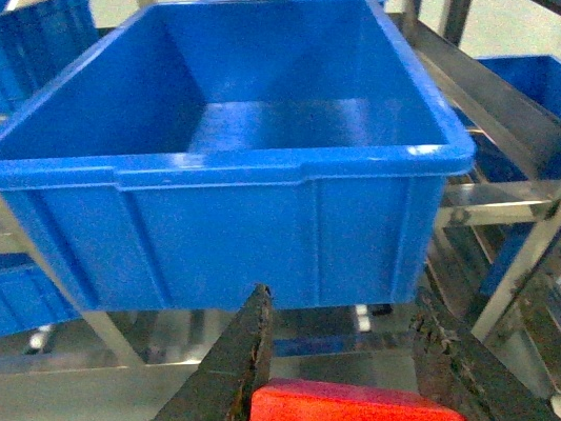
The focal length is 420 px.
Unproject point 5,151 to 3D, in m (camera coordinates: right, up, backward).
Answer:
(-0.205, 0.045, -0.323)

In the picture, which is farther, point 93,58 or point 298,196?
point 93,58

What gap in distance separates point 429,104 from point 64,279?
1.087ft

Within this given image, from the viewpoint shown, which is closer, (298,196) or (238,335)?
(238,335)

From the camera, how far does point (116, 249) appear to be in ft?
1.099

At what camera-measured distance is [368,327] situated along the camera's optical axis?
0.851m

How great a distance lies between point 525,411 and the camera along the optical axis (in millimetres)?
62

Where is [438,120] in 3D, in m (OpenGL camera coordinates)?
(0.117, 0.066, -0.304)

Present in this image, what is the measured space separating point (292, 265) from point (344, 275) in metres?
0.047

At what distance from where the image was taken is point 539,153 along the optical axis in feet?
1.895

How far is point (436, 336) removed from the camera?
0.269ft

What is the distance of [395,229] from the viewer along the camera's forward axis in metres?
0.316

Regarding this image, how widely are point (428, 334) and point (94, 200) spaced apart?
0.269 m

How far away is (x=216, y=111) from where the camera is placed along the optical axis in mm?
730

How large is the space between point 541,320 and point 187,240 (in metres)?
0.739

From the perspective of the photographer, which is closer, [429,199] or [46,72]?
[429,199]

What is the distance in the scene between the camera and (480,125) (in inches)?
27.29

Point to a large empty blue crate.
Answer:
[220,154]
